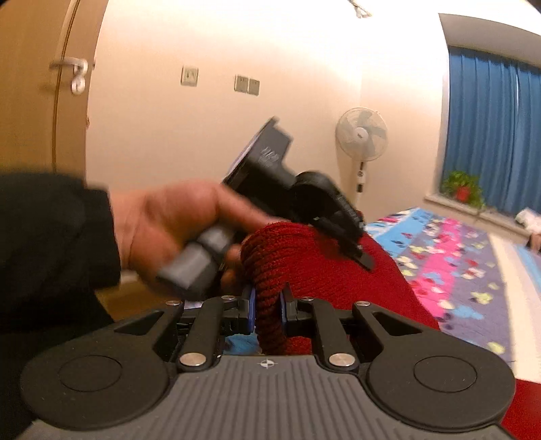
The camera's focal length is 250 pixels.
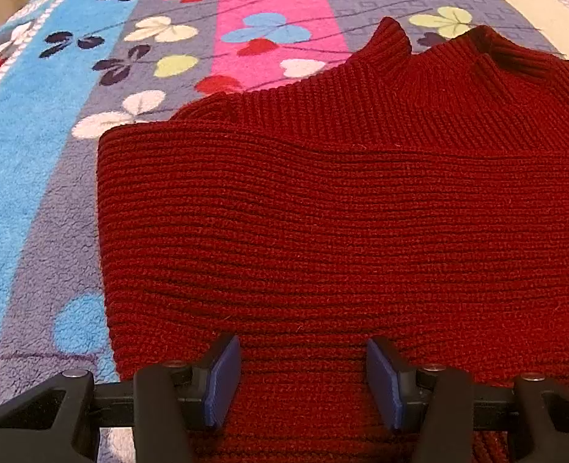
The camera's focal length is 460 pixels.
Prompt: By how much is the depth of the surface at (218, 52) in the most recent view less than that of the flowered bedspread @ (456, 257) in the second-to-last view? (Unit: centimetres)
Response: 40.9

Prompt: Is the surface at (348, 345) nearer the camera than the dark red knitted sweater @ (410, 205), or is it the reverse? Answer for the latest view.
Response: surface at (348, 345)

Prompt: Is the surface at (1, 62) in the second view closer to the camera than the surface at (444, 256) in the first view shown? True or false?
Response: true

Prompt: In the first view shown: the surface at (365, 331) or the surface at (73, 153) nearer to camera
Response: surface at (365, 331)

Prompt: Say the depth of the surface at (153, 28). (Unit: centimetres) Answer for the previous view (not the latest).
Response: 81.5

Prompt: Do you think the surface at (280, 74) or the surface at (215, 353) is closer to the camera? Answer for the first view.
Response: surface at (215, 353)

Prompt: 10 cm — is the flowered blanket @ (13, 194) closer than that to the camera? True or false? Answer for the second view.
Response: false

